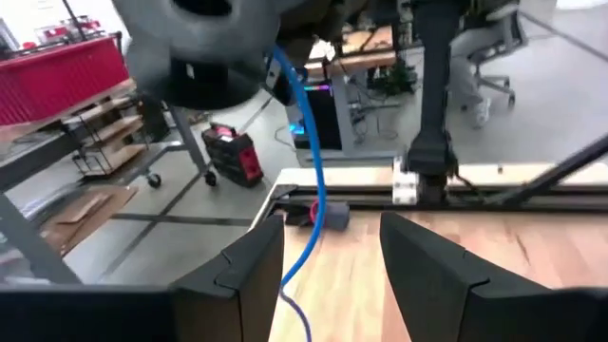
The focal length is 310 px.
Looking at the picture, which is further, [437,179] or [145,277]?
[145,277]

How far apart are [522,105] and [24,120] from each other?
322.5 cm

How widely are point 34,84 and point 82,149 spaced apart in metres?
1.09

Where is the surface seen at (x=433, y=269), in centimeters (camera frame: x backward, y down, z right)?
(-7.0, 2.2, 2.9)

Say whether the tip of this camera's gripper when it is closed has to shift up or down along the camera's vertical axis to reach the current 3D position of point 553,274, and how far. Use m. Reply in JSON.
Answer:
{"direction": "down", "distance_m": 0.139}

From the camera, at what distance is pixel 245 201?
2.22 metres

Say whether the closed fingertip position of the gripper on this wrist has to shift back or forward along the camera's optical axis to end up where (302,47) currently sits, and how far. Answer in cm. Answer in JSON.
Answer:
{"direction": "forward", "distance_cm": 11.4}

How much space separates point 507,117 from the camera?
2452 millimetres

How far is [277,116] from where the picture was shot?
3560 millimetres

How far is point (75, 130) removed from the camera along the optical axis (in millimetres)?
2004

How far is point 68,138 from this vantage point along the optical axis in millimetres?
2000

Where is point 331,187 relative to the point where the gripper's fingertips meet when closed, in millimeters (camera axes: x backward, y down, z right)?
(-658, 16, 52)

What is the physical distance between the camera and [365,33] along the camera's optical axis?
94.73 inches

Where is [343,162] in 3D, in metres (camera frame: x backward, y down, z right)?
(-2.396, -0.082, 0.291)

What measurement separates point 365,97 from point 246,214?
1.77 meters

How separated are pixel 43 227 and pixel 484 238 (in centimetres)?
192.0

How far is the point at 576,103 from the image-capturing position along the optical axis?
2.41 meters

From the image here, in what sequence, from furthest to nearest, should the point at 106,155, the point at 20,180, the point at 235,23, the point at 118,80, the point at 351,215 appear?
the point at 106,155
the point at 20,180
the point at 118,80
the point at 351,215
the point at 235,23

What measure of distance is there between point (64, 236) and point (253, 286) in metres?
1.83

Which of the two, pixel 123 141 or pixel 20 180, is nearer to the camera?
pixel 20 180

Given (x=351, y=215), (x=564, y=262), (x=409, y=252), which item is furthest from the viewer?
(x=351, y=215)

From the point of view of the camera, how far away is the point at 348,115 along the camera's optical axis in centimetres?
226.1

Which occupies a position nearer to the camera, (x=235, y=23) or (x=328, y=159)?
(x=235, y=23)

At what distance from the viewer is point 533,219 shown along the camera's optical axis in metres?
0.58

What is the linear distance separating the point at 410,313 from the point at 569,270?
0.57m

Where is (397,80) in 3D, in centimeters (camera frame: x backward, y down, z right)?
(-315.0, -95.7, 94.1)

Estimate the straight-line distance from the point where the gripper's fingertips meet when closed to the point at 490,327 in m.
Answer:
0.06
